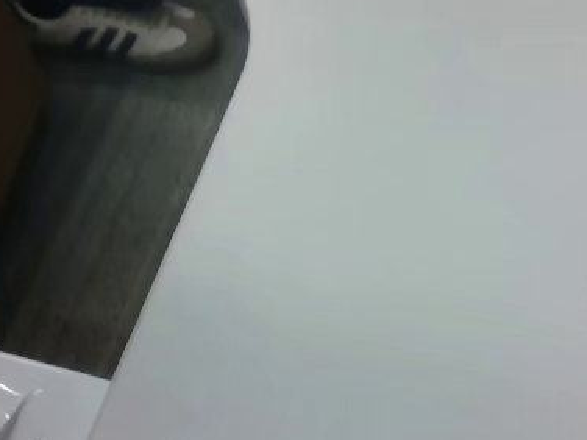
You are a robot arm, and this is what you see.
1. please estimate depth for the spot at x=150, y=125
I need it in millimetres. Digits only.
1187
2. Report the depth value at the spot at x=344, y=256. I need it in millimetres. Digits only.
248
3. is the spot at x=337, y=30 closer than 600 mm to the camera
Yes.
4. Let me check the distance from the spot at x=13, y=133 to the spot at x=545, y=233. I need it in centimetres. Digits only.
97.8
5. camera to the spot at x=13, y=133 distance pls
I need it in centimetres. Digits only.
113.4
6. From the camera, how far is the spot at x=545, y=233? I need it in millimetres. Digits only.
245
